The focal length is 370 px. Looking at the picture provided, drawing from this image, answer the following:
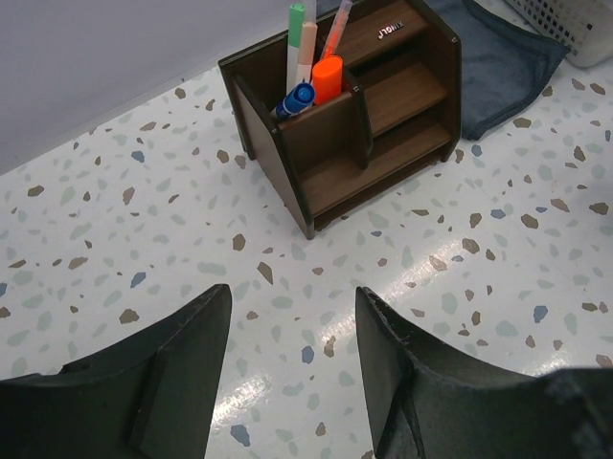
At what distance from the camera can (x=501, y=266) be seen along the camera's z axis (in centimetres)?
37.3

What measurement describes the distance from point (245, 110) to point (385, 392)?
29.2cm

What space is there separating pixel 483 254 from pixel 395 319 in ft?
1.025

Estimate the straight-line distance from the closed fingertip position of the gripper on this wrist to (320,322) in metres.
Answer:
0.221

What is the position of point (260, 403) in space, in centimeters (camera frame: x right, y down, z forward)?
(-4.7, 15.3, 33.4)

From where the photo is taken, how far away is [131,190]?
0.427m

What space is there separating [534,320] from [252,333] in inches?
10.60

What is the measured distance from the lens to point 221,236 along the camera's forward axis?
0.399 m

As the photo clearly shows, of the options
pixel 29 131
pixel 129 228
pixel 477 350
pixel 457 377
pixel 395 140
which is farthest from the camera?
pixel 29 131

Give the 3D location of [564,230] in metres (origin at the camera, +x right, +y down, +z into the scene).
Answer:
(0.262, -0.002, 0.385)

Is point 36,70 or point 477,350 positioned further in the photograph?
point 36,70

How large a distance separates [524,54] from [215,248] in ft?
1.459

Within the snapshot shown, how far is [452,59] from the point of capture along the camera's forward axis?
328mm

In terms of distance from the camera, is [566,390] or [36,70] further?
[36,70]

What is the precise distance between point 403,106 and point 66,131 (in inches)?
16.41

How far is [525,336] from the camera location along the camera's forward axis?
34.6 centimetres

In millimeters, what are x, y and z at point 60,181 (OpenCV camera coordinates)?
(-297, -61, 436)

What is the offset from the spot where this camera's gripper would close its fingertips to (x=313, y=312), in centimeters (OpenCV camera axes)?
(0.9, 5.3, 21.6)

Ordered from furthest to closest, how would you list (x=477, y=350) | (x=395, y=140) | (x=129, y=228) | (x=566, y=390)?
(x=129, y=228) > (x=395, y=140) > (x=477, y=350) > (x=566, y=390)

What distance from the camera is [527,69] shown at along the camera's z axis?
0.452 metres

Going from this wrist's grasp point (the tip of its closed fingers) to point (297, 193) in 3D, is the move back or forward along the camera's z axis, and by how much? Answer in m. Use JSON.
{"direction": "forward", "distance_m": 0.179}

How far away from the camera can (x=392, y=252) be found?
384mm

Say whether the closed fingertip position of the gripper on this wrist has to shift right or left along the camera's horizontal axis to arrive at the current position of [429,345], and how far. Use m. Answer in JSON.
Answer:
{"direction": "right", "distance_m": 0.036}

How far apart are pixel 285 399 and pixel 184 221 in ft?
0.699

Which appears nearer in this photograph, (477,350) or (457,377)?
(457,377)

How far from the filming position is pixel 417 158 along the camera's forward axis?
1.240 ft

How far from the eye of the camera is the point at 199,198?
0.419 metres
